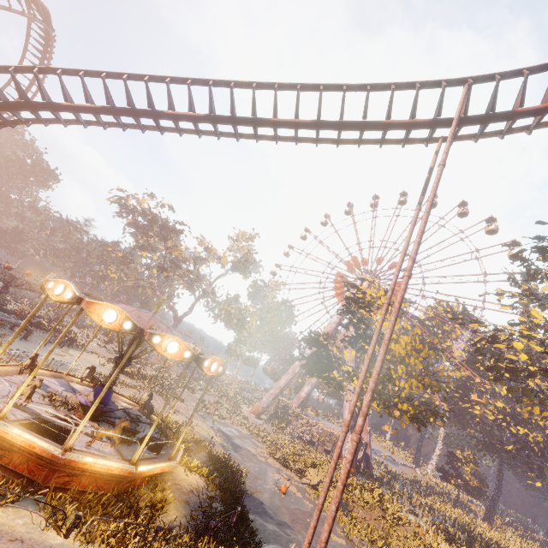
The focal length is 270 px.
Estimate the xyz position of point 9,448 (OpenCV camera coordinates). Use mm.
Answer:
(-6956, 4588, 7215)

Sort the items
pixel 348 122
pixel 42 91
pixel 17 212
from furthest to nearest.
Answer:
pixel 17 212 > pixel 42 91 > pixel 348 122

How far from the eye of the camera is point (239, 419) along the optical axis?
32938 mm

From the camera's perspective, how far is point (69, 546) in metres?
5.66

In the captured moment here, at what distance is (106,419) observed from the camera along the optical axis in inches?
428

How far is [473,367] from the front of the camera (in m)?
51.3

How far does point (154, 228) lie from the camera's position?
51.3m

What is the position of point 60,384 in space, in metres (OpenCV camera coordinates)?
(-9.28, 4.82, 11.91)

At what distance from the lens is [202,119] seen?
11523 millimetres

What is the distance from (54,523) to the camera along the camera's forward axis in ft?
19.4

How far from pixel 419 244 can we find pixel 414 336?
71.9 feet

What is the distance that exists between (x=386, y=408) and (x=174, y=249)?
44.4m

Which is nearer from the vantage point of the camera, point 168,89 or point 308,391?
point 168,89

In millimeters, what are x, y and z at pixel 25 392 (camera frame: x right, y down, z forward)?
(-7582, 3615, 8352)

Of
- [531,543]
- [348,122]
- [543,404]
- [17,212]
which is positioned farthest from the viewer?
[17,212]

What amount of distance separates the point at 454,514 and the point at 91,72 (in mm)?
56003

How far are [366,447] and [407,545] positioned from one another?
22.0 m

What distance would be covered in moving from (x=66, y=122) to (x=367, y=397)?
675 inches

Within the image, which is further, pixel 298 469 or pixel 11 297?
pixel 11 297

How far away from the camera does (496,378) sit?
2472cm

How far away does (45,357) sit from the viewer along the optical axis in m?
7.82

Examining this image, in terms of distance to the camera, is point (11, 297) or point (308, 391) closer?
point (11, 297)

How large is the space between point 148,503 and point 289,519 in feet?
32.1
